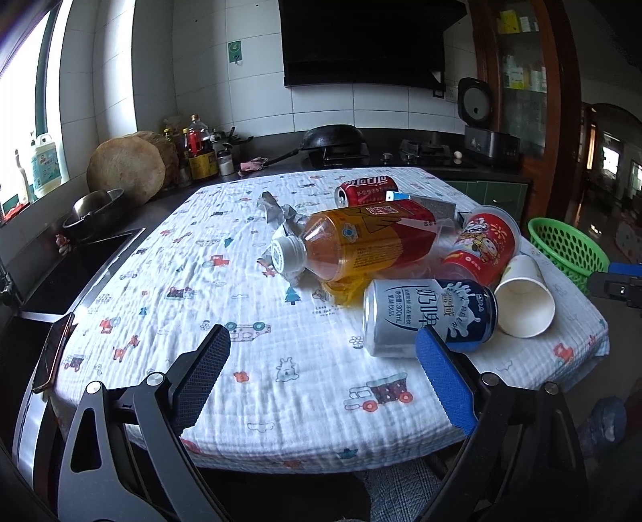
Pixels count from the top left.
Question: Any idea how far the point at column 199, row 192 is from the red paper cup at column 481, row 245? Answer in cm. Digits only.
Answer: 83.2

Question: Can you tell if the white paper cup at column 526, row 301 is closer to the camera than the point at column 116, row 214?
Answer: Yes

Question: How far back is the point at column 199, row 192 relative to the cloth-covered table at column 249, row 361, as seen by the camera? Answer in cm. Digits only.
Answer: 54.5

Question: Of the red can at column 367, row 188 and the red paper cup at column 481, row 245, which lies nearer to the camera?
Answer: red paper cup

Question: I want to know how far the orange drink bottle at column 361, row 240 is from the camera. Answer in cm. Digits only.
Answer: 21.9

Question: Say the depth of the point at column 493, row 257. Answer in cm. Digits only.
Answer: 23.4

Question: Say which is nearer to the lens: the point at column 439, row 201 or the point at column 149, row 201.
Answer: point at column 439, row 201

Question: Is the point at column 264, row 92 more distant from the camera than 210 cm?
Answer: No

